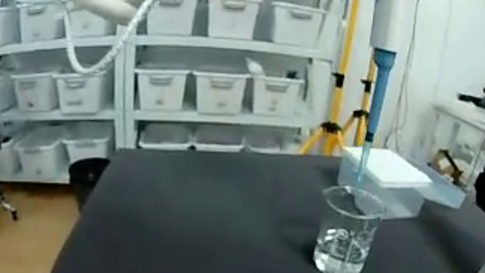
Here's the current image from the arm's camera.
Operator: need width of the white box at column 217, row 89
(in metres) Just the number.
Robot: 0.25
